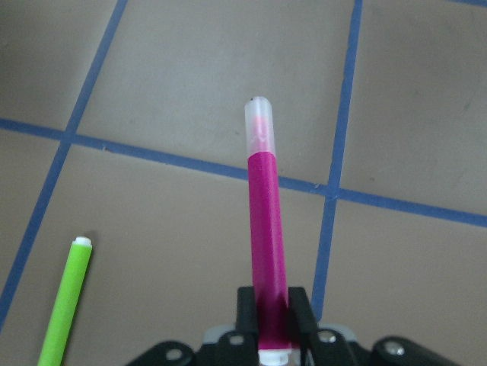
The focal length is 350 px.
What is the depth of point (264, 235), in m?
0.16
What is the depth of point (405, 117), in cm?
33.0
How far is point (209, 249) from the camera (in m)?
0.29
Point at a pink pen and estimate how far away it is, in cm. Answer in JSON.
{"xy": [269, 281], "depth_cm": 14.7}
